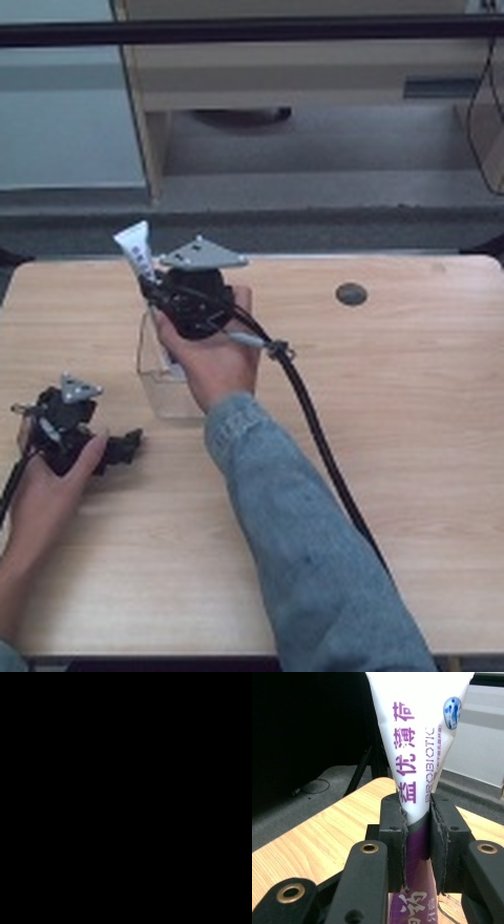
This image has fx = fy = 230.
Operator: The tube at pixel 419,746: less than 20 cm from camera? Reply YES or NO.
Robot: YES.
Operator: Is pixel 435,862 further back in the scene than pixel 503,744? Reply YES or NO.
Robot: NO.
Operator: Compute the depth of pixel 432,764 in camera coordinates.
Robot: Approx. 8.3 cm.
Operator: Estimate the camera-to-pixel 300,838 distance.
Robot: Approx. 37.9 cm.
